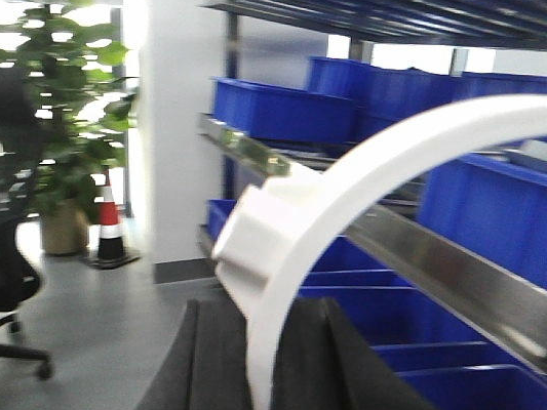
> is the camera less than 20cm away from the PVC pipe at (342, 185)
Yes
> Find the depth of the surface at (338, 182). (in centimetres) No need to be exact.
Maybe 9cm.
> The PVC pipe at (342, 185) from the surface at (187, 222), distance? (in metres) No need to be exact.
2.69m
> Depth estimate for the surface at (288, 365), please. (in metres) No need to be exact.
About 0.09m from the camera.
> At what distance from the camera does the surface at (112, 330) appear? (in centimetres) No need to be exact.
It's roughly 240cm from the lens.
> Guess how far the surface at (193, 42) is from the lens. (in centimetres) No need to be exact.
The depth is 230cm.
